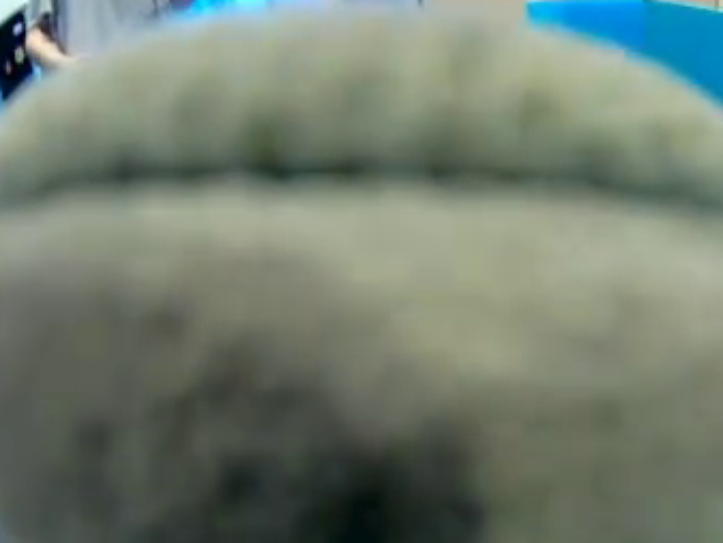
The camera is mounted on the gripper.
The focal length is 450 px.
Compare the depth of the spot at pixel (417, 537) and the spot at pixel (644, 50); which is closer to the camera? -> spot at pixel (417, 537)
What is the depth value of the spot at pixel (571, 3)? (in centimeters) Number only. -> 40.9
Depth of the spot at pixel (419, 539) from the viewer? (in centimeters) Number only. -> 2.8
